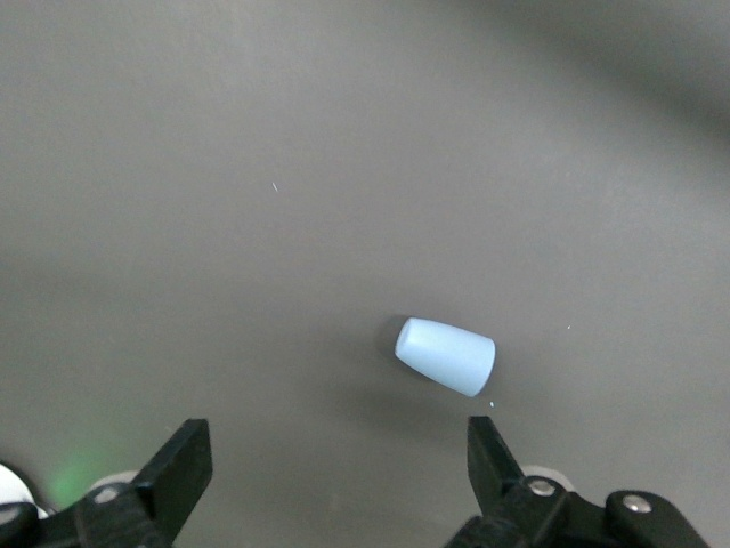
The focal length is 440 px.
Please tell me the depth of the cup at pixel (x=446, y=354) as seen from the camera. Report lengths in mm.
520 mm
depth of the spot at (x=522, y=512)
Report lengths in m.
0.098 m
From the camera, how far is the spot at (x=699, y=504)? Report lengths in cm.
68.0 cm
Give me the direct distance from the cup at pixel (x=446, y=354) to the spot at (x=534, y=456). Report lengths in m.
0.255 m
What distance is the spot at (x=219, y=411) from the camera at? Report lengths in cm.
58.6 cm
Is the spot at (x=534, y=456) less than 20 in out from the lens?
no
